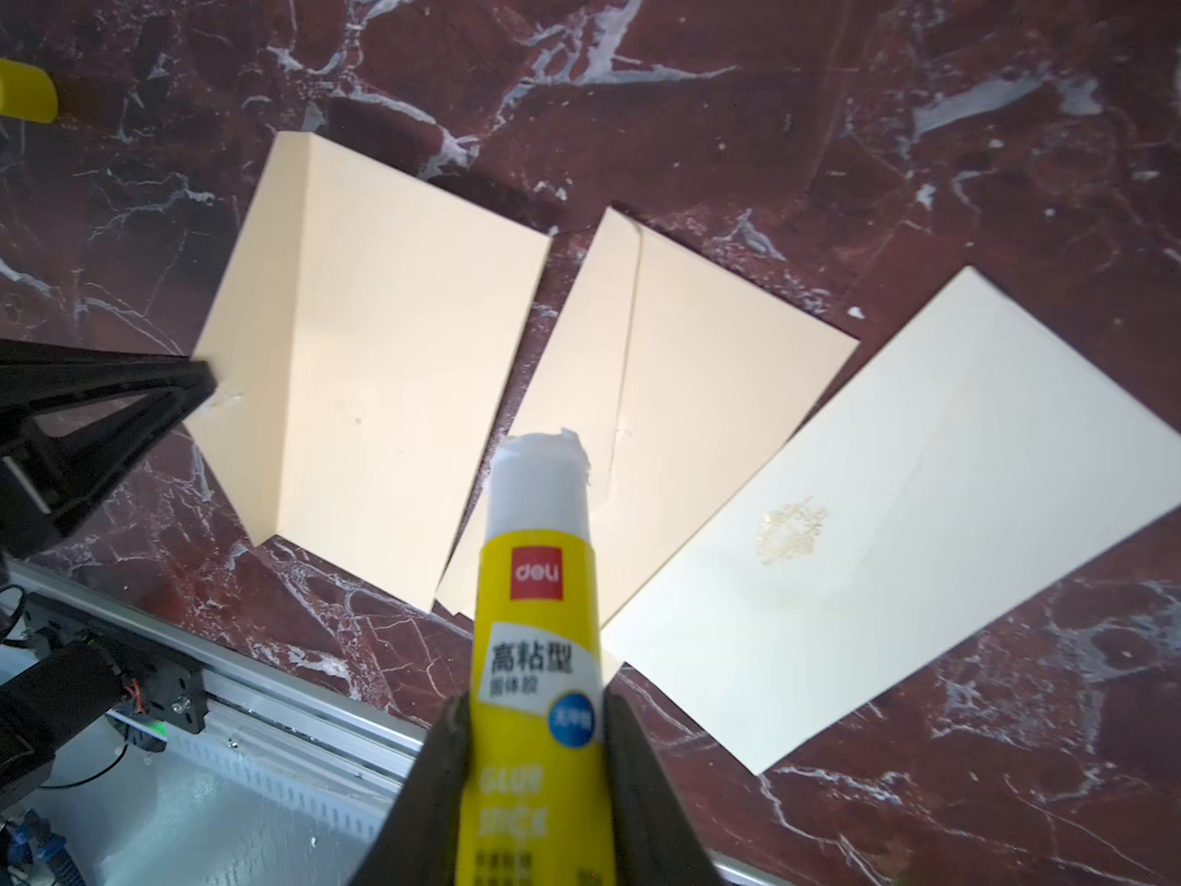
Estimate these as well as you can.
In pixel coordinates with the origin at the top-left and y increasing downward, which has the larger y value: the yellow cap located at (15, 90) or the cream envelope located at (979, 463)?
the cream envelope
Which would a vertical shutter slit moving right-to-left across the frame expose first, the cream envelope or the yellow cap located at (15, 90)?
the cream envelope
Would the horizontal pixel coordinate of the centre be larger than that of the cream envelope?
no
If the cream envelope and the yellow cap located at (15, 90) were each packed in a box cut exactly to size, which box would the yellow cap located at (15, 90) go into, the bigger box or the smaller box?
the smaller box
Would the claim that the cream envelope is smaller than the yellow cap located at (15, 90) be incorrect for the real objects?
yes
Which of the yellow cap located at (15, 90) or the cream envelope sits with a smaller gap to the image's upper border?
the yellow cap
